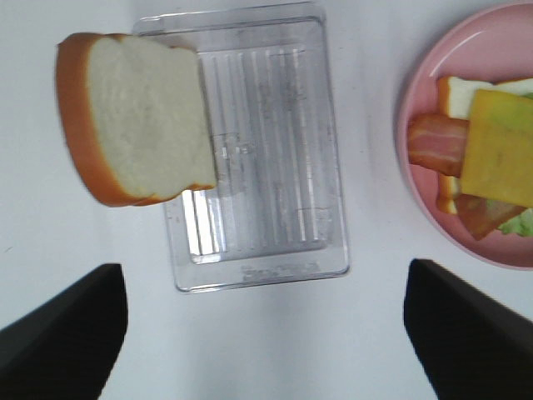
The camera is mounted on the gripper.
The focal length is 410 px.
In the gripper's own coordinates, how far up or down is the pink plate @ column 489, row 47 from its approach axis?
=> Estimate: 54 mm up.
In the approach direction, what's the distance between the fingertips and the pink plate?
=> Roughly 250 mm ahead of the tips.
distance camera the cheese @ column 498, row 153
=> 318 mm.
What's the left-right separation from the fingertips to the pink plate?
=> It comes to 186 mm to the right.
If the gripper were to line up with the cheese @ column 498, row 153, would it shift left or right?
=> That's right.
